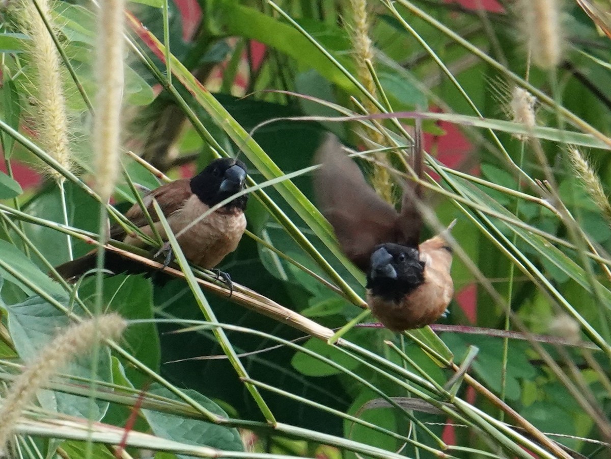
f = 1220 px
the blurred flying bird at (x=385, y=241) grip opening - 0.053 meters
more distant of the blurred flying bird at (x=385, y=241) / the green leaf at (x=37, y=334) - the blurred flying bird
